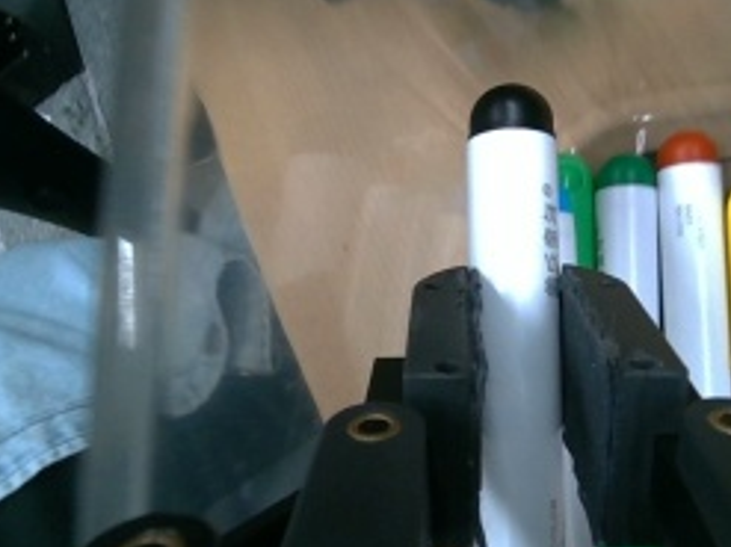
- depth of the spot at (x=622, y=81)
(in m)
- 0.17 m.
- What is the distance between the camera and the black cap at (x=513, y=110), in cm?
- 9 cm.
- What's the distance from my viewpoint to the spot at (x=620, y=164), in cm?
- 15 cm.
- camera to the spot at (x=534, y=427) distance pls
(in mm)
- 84 mm.
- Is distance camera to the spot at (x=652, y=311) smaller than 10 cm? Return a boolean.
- False
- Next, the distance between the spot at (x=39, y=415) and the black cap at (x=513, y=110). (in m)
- 0.23 m.
